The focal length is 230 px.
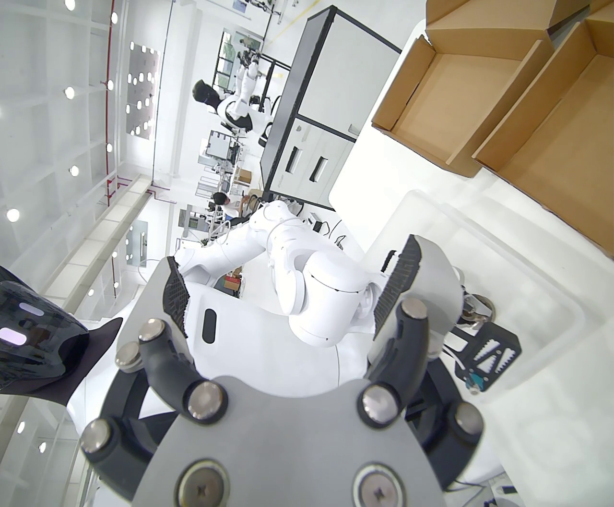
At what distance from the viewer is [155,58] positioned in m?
3.763

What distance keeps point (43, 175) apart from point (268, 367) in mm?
4576

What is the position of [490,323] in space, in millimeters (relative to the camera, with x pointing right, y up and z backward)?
(206, -79, -223)

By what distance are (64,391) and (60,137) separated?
4636 millimetres

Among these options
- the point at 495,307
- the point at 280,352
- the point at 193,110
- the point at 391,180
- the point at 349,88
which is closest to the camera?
the point at 495,307

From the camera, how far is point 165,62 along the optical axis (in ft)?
12.398

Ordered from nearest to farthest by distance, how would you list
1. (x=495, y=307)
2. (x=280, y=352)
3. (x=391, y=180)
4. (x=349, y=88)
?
(x=495, y=307)
(x=280, y=352)
(x=391, y=180)
(x=349, y=88)

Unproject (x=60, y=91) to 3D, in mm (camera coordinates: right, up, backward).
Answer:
(-3261, 2187, -2967)

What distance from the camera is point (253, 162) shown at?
3.783m

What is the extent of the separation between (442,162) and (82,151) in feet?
17.110

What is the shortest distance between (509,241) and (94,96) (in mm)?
5481

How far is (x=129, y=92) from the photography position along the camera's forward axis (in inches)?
157.97

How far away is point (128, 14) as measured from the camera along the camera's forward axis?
333.4 centimetres

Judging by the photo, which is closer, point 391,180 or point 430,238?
point 430,238

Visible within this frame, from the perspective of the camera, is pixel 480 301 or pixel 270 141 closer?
pixel 480 301

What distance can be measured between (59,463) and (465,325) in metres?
6.018

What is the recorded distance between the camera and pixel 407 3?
1650 millimetres

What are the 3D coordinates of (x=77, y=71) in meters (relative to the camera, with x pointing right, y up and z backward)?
(-3.170, 2.608, -3.125)

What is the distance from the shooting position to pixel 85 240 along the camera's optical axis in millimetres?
4156

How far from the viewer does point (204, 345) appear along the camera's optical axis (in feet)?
1.193

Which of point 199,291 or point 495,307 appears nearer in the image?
point 495,307

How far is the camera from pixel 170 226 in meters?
5.234

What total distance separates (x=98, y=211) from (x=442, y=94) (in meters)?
5.947
